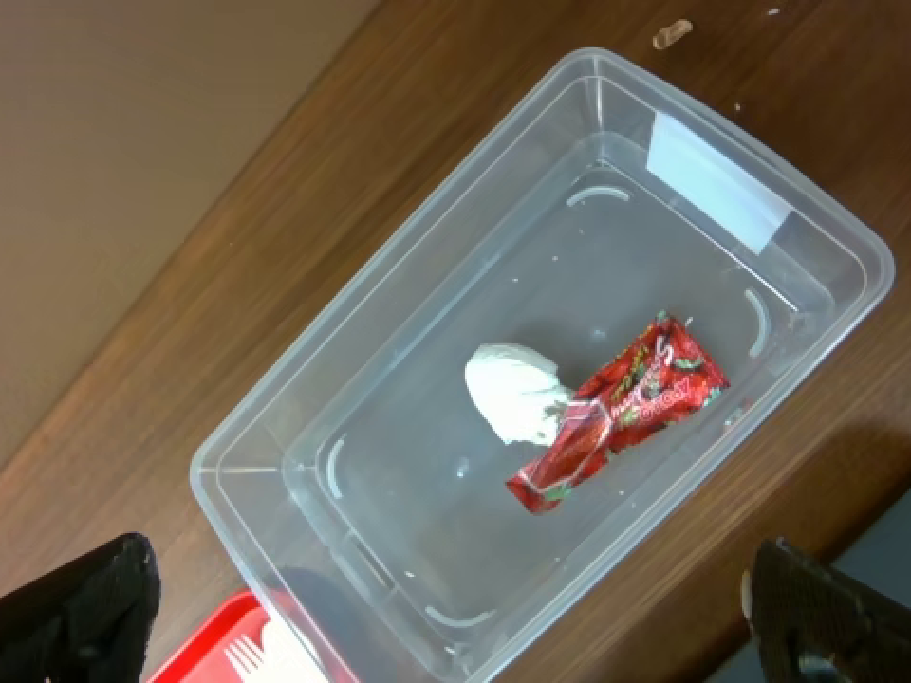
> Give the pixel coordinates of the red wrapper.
(625, 406)
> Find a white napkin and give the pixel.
(513, 395)
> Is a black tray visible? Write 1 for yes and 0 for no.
0
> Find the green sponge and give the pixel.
green sponge not found
